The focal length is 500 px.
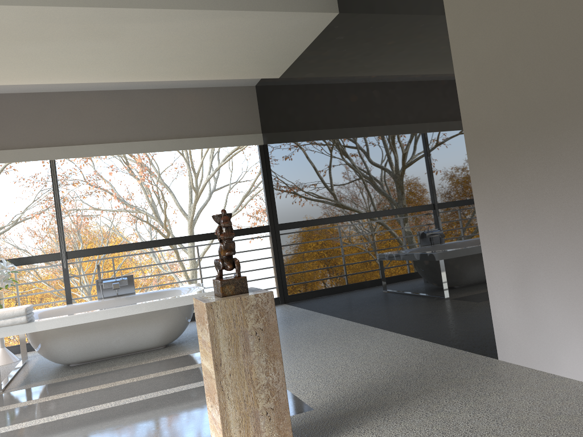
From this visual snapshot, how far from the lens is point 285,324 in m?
5.27

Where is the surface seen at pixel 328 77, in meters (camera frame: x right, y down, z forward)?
(0.35, -1.29, 4.76)

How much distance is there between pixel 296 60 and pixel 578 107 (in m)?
3.54

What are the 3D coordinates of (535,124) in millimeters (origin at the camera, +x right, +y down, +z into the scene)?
(1251, -457, 2589)

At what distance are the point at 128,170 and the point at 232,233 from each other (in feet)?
53.3

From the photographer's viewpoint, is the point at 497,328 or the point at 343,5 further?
the point at 343,5

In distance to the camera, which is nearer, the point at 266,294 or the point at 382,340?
the point at 266,294

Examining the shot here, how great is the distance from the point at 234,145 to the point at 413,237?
11.8 feet

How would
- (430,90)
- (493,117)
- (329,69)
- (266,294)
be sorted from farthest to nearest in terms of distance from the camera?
(329,69), (430,90), (493,117), (266,294)

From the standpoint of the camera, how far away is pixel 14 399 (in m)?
3.72

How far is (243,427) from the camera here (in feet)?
6.67

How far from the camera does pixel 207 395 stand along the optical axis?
225 cm

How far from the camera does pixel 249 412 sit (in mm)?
2045

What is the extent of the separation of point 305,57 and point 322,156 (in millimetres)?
1061

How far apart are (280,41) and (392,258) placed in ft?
7.79

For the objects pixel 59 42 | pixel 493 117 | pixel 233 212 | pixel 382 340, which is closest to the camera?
pixel 493 117

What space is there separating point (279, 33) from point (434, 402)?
11.5 ft

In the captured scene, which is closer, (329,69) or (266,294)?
(266,294)

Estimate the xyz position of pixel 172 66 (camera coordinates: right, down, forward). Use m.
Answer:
(-1.22, -1.50, 5.17)

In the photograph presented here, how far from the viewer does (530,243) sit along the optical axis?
107 inches

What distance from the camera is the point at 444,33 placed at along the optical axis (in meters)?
3.16

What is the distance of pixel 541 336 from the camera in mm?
2714

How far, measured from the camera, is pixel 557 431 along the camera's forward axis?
2009 millimetres
